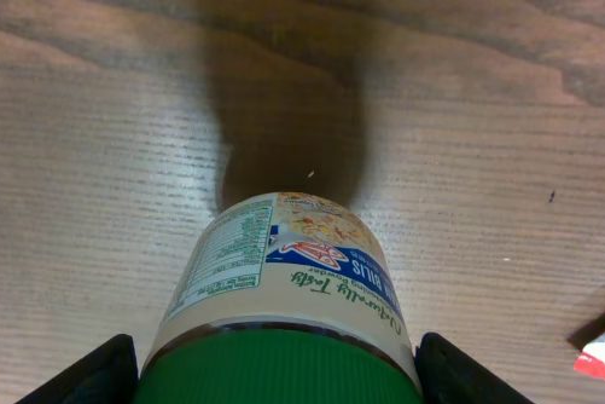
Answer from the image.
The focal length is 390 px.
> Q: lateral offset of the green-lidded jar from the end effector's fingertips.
Right by 0.3 cm.
